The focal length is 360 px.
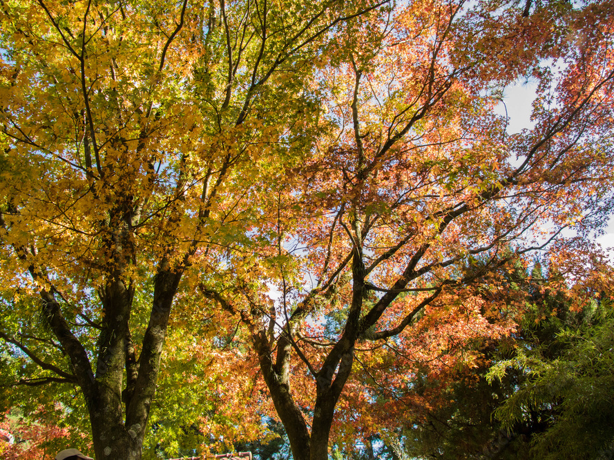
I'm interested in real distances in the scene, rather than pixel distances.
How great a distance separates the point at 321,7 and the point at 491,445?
43.0 feet

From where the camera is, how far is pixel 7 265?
4514 mm

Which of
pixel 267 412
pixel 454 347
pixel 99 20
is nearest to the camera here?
pixel 99 20

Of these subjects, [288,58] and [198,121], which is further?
[288,58]

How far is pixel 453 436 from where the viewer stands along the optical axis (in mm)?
11993

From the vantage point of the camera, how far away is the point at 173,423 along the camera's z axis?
11.4 metres

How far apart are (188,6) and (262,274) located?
4.58 meters

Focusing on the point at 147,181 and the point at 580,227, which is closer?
the point at 147,181

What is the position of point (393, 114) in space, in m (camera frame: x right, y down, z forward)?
(1.60, -2.15, 6.67)

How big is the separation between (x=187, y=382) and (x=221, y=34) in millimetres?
8052

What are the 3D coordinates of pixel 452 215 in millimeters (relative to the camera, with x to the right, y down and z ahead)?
(2367, -236, 5859)

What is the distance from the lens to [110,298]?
5.21m

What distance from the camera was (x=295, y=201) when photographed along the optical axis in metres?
6.26

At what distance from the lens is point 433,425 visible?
11.1m

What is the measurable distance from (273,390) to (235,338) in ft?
10.9

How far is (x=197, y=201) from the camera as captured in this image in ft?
16.3

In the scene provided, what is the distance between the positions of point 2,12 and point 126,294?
3944mm

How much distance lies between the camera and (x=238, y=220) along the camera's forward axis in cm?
512

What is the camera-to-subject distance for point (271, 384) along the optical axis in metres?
6.47

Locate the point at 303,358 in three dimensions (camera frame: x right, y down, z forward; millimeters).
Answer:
(-52, 1895, 5293)

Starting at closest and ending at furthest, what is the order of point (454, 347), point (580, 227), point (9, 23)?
point (9, 23) < point (580, 227) < point (454, 347)

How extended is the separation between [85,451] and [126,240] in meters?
6.40

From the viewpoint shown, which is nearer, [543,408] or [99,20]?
[99,20]
